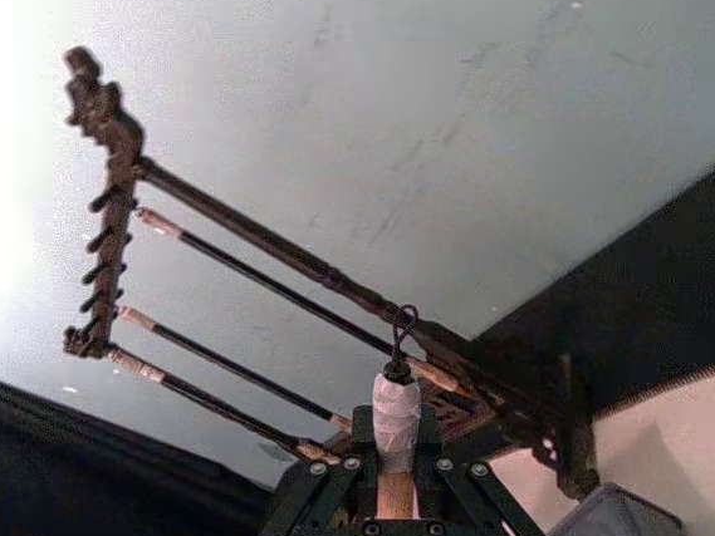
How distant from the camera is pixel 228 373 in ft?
2.547

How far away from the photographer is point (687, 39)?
0.970 ft

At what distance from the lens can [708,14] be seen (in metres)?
0.284

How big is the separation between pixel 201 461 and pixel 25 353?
40.8cm

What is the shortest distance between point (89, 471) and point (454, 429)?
92.9 centimetres

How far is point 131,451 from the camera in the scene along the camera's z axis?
1038 millimetres

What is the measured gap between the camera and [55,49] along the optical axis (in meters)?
0.420

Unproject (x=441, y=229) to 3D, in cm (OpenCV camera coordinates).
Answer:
(7.8, -3.6, 45.6)

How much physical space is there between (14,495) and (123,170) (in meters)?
0.970

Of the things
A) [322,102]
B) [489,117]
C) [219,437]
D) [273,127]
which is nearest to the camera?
[489,117]

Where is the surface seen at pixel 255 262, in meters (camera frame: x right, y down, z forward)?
(-0.114, -0.006, 0.560)

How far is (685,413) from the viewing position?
26.8 cm

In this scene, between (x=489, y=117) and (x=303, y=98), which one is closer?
(x=489, y=117)

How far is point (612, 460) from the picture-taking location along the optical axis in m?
0.299

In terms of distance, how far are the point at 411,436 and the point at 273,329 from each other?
20.32 inches

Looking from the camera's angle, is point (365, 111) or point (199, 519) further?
point (199, 519)

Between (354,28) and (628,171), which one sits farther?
(628,171)

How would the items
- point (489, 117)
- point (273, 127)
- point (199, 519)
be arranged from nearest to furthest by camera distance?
1. point (489, 117)
2. point (273, 127)
3. point (199, 519)

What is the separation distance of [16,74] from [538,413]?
520 mm

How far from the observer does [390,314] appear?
297 millimetres

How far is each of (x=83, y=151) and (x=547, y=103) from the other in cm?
44.2

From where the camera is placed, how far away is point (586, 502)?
240 mm

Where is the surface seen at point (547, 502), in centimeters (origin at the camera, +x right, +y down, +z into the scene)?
(12.8, 15.8, 32.9)
